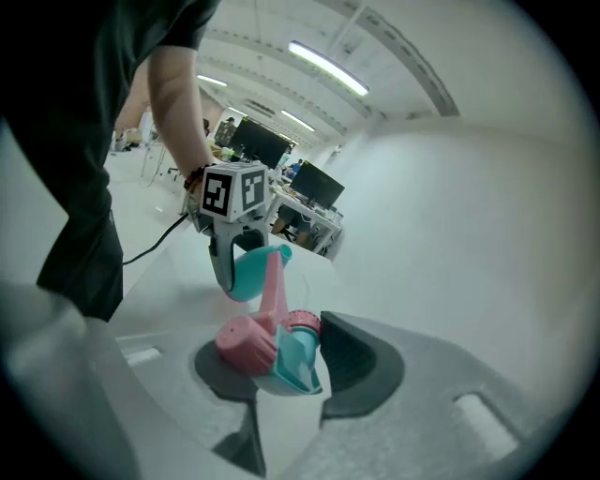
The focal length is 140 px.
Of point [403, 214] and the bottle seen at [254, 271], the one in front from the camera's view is the bottle seen at [254, 271].
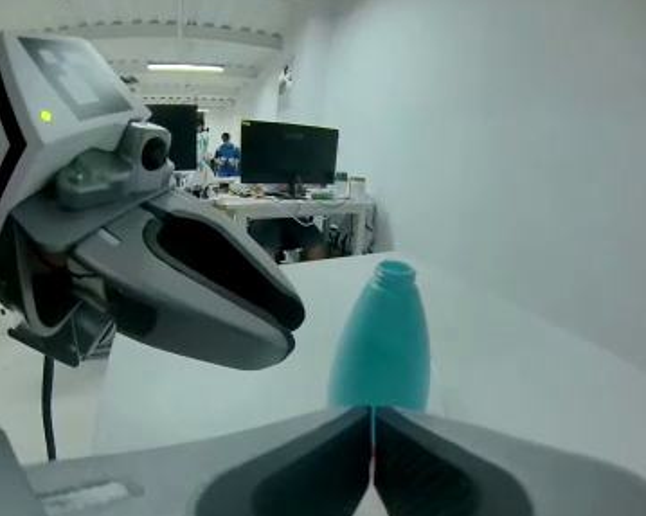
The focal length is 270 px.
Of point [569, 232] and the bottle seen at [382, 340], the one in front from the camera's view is the bottle seen at [382, 340].
